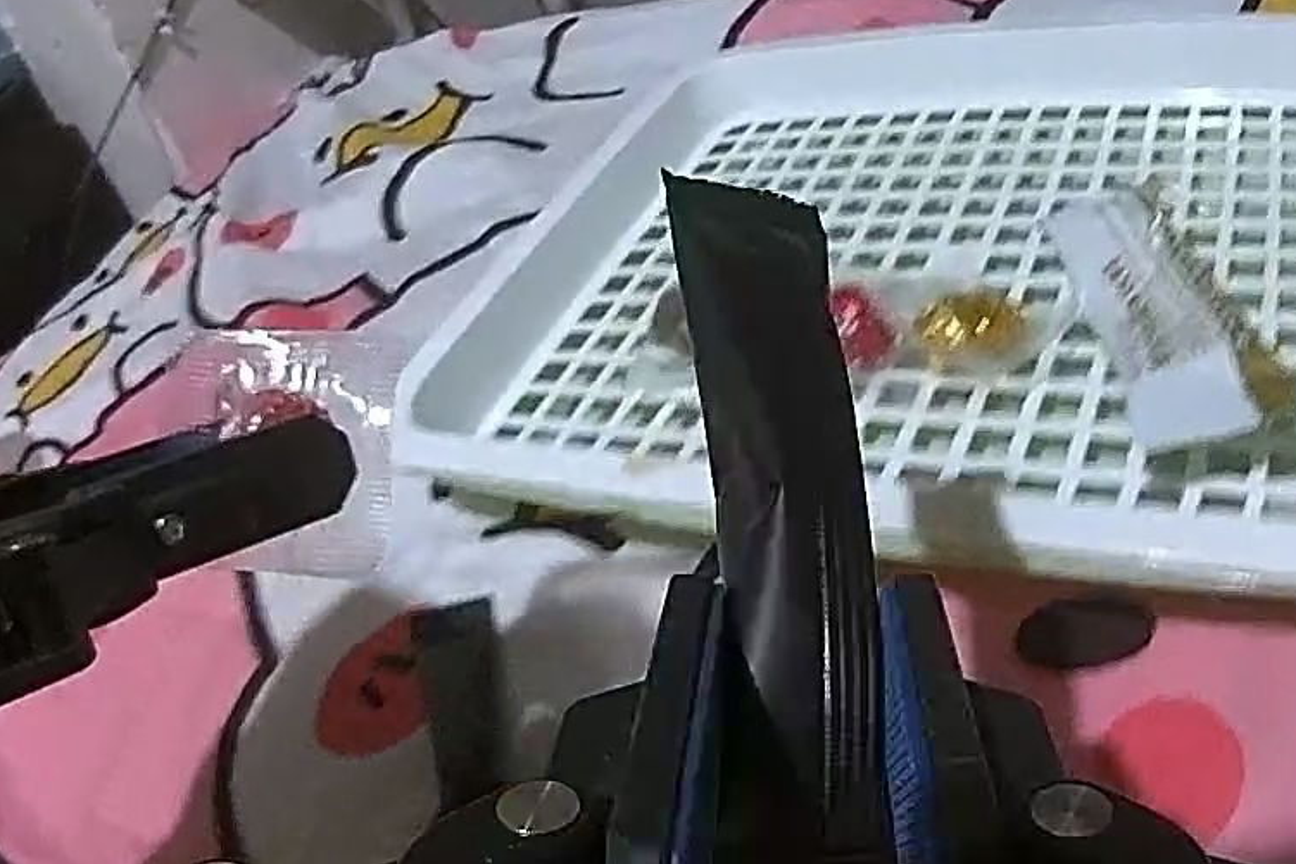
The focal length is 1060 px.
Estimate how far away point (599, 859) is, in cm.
7.3
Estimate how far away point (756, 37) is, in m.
0.546
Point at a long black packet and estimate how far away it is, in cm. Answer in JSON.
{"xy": [792, 532], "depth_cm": 12.4}
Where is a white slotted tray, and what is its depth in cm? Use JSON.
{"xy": [1291, 142], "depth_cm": 34.0}
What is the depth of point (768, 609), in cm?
11.7
